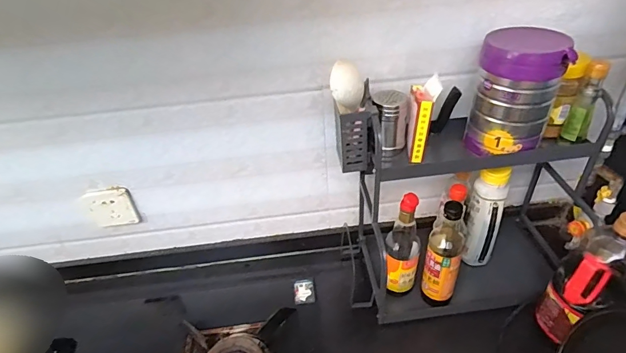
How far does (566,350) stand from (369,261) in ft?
1.366

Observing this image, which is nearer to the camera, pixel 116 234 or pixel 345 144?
pixel 345 144

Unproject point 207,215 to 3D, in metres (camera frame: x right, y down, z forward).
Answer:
(-0.233, 0.088, 0.877)

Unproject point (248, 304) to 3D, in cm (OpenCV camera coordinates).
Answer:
(-16.3, 32.5, 99.2)

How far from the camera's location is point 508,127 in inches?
25.68

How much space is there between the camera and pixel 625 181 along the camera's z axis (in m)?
0.752

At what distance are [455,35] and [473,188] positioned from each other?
0.980 ft

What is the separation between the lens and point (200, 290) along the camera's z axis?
3.192ft

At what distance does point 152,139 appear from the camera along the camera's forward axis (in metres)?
0.762

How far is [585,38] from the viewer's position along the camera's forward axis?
713 mm

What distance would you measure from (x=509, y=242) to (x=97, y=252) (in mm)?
961

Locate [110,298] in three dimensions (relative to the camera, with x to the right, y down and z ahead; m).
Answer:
(-0.490, 0.295, 0.952)

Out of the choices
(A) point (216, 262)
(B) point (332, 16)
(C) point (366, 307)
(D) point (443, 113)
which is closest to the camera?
(B) point (332, 16)

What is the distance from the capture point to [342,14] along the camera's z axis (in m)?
0.651

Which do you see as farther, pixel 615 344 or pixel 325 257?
pixel 325 257

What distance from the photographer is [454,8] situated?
66.4 centimetres

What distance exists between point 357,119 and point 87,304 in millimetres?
791

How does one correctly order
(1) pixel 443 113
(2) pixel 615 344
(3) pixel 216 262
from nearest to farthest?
(2) pixel 615 344 < (1) pixel 443 113 < (3) pixel 216 262

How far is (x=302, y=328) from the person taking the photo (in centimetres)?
78.9

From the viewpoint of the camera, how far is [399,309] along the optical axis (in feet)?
2.665

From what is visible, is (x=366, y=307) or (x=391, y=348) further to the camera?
(x=366, y=307)

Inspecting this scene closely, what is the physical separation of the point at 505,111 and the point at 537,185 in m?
0.369
